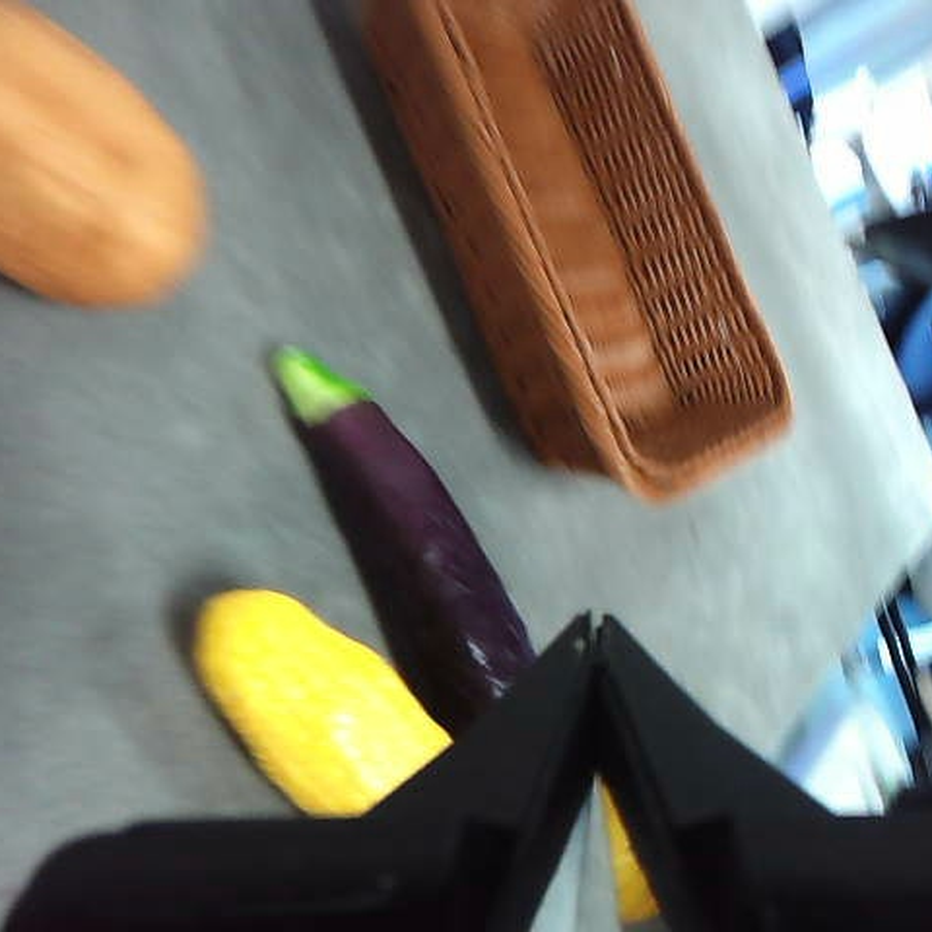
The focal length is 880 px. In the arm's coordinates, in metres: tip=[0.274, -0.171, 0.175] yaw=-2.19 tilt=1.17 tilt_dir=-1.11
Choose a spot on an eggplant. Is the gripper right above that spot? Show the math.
Eggplant: at (451, 622)
Going straight down, the gripper lands at: (129, 815)
Offset right in the image ≈ 0.070 m
Offset up in the image ≈ 0.065 m
Image right, in the arm's axes = (cos(yaw), sin(yaw)) = (cos(-2.19), sin(-2.19)) = (-0.580, -0.814)
Image up, in the arm's axes = (-sin(yaw), cos(yaw)) = (0.814, -0.580)
Move = offset right × image right + offset up × image up = 0.070 × (-0.580, -0.814) + 0.065 × (0.814, -0.580) = (0.012, -0.095) m
New position = tip + move = (0.274, -0.171) + (0.012, -0.095) = (0.286, -0.266) m
Distance to move = √(0.012² + (-0.095)²) = 0.096 m
Lined up (within 0.02 m)? 0.096 ≥ 0.02, so no
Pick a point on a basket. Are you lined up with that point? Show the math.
Basket: at (637, 364)
Going straight down, the gripper lands at: (129, 815)
Offset right in the image ≈ 0.192 m
Offset up in the image ≈ 0.260 m
Image right, in the arm's axes = (cos(yaw), sin(yaw)) = (cos(-2.19), sin(-2.19)) = (-0.580, -0.814)
Image up, in the arm's axes = (-sin(yaw), cos(yaw)) = (0.814, -0.580)
Move = offset right × image right + offset up × image up = 0.192 × (-0.580, -0.814) + 0.260 × (0.814, -0.580) = (0.100, -0.307) m
New position = tip + move = (0.274, -0.171) + (0.100, -0.307) = (0.374, -0.478) m
Distance to move = √(0.100² + (-0.307)²) = 0.323 m
Lined up (within 0.02 m)? 0.323 ≥ 0.02, so no
